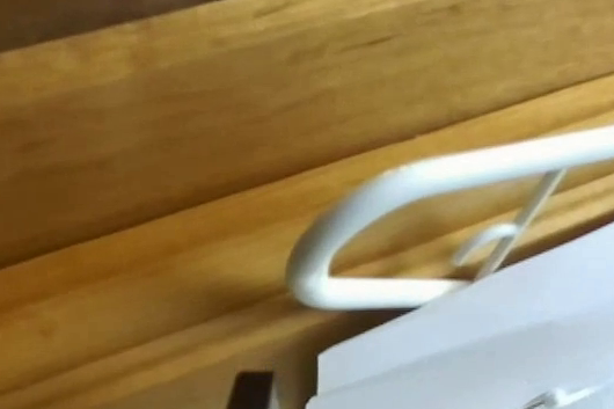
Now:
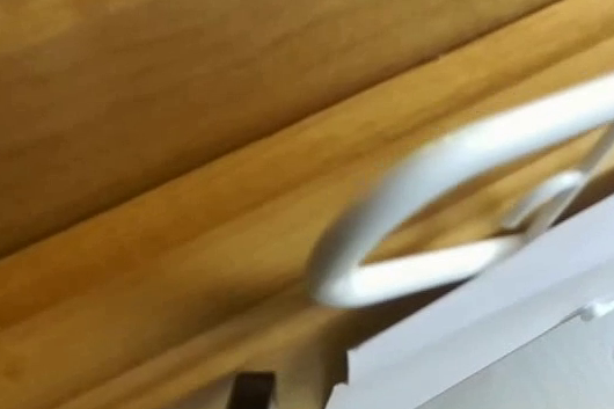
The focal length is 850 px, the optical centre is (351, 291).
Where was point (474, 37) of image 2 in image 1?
[447, 125]
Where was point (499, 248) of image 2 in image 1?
[452, 285]
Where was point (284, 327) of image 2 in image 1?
[268, 328]
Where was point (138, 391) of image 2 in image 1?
[142, 366]
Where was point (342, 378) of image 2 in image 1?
[313, 391]
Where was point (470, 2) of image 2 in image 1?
[445, 96]
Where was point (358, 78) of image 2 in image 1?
[349, 145]
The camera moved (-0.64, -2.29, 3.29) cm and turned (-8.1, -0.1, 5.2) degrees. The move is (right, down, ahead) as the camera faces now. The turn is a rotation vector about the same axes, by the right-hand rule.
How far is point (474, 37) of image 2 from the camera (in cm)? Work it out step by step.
Same point in image 1: (447, 125)
Lens distortion: small
Corrected for the turn = (447, 125) rotated by (8.1, 0.1, -5.2) degrees = (431, -13)
Shift in y = -13 - 37 = -50 px
Pixels from centre = -13 - 291 = -304 px
Depth = (focal length * move down - pixels from centre * move ahead) / shift = (850 * (-2.29) - (-304) * 3.29) / (-50) = (-1946.5 - (-1000.16)) / (-50) = -946.34 / (-50) = 18.9 cm
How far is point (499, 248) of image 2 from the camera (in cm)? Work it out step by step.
Same point in image 1: (452, 285)
Lens distortion: small
Corrected for the turn = (452, 285) rotated by (8.1, 0.1, -5.2) degrees = (448, 155)
Shift in y = 155 - 248 = -93 px
Pixels from centre = 155 - 291 = -136 px
Depth = (focal length * move down - pixels from centre * move ahead) / shift = (850 * (-2.29) - (-136) * 3.29) / (-93) = (-1946.5 - (-447.44)) / (-93) = -1499.06 / (-93) = 16.1 cm
